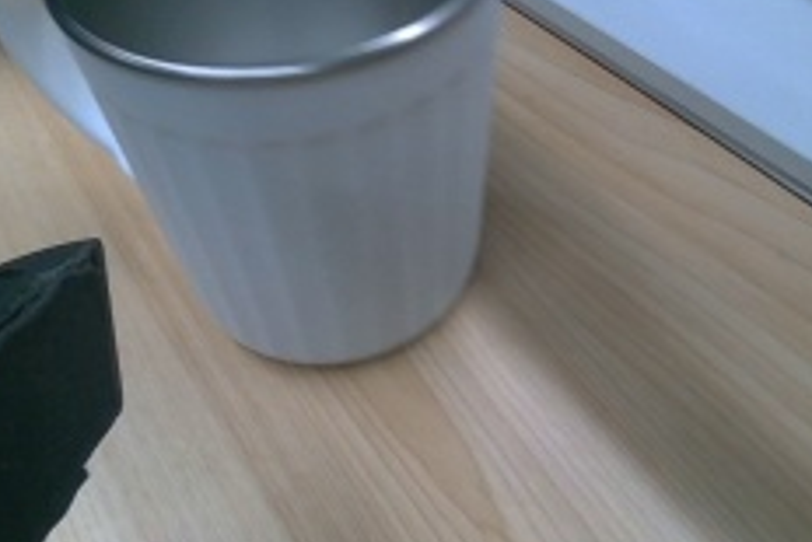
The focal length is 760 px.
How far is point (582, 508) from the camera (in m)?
0.171
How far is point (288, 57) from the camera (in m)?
0.201
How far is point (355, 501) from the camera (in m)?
0.173
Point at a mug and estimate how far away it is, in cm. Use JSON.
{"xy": [281, 82], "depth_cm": 11.8}
